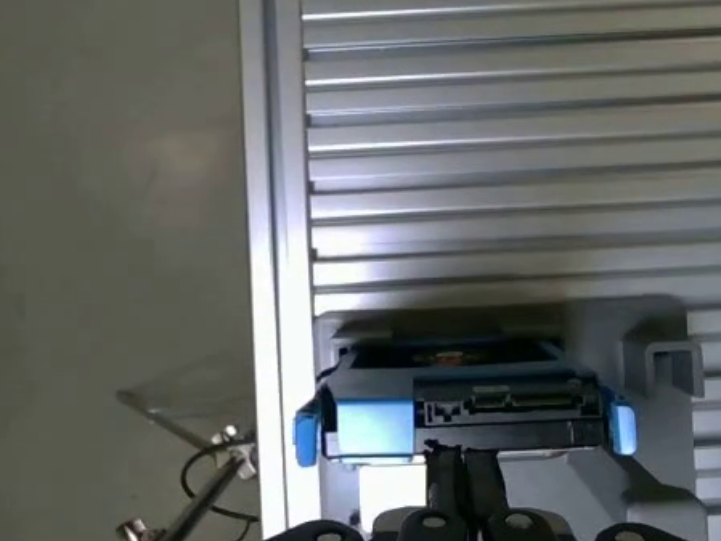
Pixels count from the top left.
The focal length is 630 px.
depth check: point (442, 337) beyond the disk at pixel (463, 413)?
yes
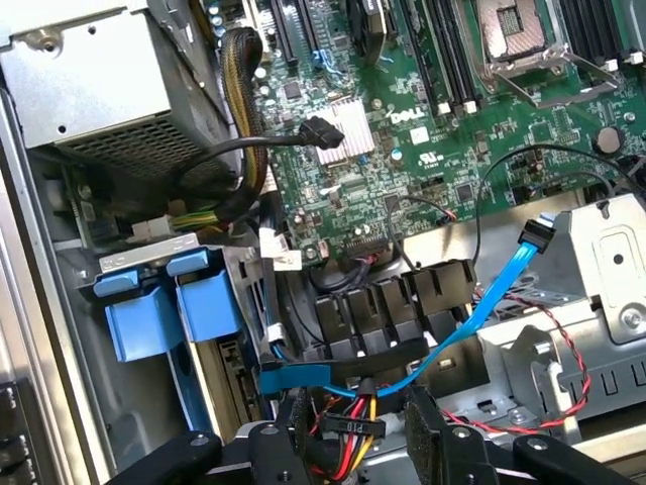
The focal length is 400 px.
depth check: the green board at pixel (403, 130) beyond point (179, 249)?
yes
